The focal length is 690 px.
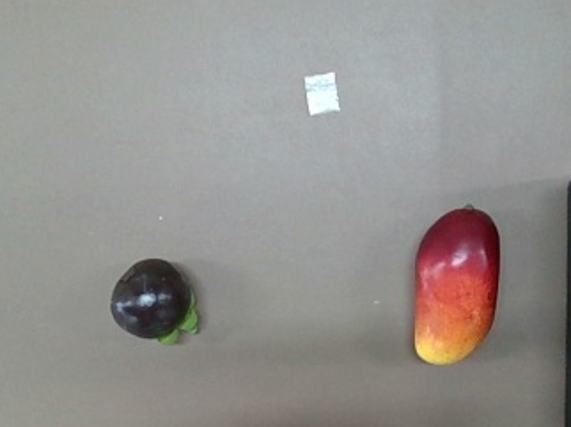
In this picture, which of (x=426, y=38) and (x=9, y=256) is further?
(x=9, y=256)

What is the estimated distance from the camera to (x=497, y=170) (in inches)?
21.34

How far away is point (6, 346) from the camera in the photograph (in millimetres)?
584

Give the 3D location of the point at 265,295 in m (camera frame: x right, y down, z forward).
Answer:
(-0.016, 0.067, 0.561)

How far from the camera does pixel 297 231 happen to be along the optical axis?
21.94 inches

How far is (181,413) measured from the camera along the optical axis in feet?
1.874

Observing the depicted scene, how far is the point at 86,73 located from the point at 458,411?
0.407 meters

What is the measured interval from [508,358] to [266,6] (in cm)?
33.9

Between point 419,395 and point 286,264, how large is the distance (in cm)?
15.5

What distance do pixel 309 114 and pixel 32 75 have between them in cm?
22.3

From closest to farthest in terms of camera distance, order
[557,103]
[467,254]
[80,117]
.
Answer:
[467,254] < [557,103] < [80,117]

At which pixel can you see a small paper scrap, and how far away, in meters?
(321, 94), 0.553 meters

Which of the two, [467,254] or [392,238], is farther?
[392,238]

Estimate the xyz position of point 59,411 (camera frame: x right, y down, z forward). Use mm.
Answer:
(-194, 171, 582)

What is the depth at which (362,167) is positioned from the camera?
1.809 ft

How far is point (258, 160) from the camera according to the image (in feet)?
1.834

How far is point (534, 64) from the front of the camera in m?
0.538

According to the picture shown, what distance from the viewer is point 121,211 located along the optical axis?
0.571m
